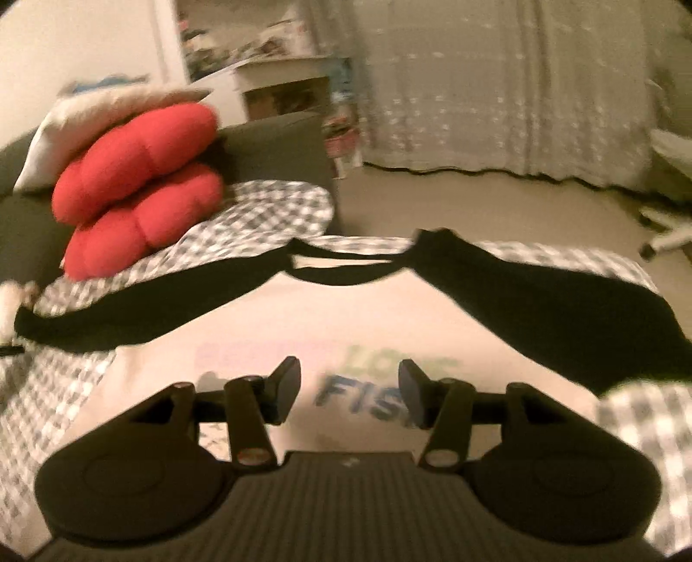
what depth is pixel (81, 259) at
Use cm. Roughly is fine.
41 cm
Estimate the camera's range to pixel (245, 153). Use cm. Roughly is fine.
57 cm
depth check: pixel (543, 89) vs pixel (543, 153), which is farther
Pixel (543, 153)
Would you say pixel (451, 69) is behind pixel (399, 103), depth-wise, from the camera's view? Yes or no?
No
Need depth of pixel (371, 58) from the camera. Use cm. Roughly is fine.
139 cm
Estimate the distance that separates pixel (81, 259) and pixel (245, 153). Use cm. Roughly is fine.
37 cm
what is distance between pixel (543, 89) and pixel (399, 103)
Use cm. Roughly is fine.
77 cm
